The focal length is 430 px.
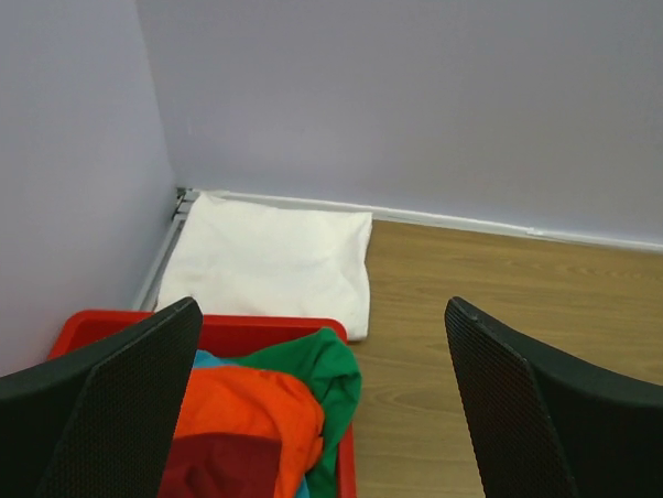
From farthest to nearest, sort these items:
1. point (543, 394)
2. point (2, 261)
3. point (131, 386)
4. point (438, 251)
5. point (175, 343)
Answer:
point (438, 251) → point (2, 261) → point (175, 343) → point (131, 386) → point (543, 394)

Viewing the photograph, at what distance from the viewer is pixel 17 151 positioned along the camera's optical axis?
36.5 cm

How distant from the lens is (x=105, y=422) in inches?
3.55

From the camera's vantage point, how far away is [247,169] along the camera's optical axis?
708 millimetres

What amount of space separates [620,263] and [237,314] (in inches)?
24.54

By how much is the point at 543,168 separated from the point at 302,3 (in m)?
0.43

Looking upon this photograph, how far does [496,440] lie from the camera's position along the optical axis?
10.3 centimetres

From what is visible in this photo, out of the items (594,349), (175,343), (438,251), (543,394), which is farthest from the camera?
(438,251)

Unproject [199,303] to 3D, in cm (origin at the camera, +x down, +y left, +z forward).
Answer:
(6.7, 16.3, 53.5)

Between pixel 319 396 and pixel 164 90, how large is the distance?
480 millimetres

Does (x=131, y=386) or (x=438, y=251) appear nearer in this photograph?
(x=131, y=386)

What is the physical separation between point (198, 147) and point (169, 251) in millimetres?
172

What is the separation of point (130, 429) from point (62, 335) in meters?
0.41

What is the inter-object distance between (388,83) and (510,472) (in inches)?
22.38

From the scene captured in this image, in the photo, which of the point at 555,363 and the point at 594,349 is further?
the point at 594,349

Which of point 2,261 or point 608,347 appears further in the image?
point 608,347

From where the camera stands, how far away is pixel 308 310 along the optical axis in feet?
1.76

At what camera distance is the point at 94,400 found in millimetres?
87

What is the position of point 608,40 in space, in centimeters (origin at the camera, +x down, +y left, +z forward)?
(-25.9, -34.4, 52.7)

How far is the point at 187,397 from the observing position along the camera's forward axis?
15.32 inches

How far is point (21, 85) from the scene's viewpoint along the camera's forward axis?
36.2 centimetres

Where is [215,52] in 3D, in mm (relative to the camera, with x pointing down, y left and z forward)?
(-261, 155, 576)

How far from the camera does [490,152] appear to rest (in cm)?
65.3
